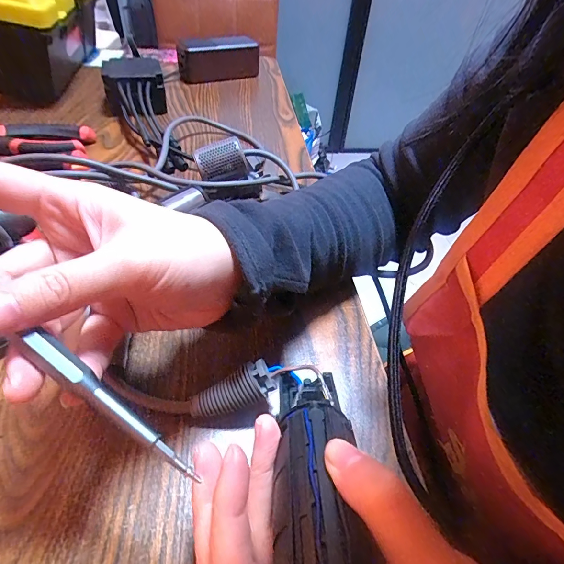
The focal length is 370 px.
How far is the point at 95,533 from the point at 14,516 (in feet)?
0.134

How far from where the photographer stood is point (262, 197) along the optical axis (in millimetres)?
388

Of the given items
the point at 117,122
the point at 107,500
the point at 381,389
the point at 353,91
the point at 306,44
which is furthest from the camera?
the point at 353,91

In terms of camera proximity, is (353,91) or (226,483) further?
(353,91)

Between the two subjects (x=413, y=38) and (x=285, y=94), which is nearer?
(x=285, y=94)

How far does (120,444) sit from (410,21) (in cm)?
200.2

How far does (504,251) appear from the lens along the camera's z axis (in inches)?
6.42

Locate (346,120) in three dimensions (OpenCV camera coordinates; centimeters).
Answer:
(29.6, -74.2, 168.5)

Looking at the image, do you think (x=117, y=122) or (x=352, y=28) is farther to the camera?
(x=352, y=28)

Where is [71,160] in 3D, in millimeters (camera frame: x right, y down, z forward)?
(-176, -102, 308)

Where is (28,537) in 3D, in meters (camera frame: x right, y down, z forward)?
(-0.118, 0.119, 0.171)

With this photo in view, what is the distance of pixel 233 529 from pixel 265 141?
0.425 meters

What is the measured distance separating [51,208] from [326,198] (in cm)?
16.3

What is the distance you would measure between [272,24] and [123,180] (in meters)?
0.950

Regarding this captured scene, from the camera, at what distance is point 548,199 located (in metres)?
0.142

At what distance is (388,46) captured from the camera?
5.369 ft

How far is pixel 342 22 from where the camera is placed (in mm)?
1377

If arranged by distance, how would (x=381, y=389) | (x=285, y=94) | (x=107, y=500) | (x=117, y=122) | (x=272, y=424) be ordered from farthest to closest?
1. (x=285, y=94)
2. (x=117, y=122)
3. (x=381, y=389)
4. (x=107, y=500)
5. (x=272, y=424)

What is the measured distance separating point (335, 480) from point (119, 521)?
0.403 ft

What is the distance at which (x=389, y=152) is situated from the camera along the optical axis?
0.294 m

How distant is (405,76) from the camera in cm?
182.7

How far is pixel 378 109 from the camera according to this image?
6.123ft

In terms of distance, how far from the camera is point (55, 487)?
0.609 ft
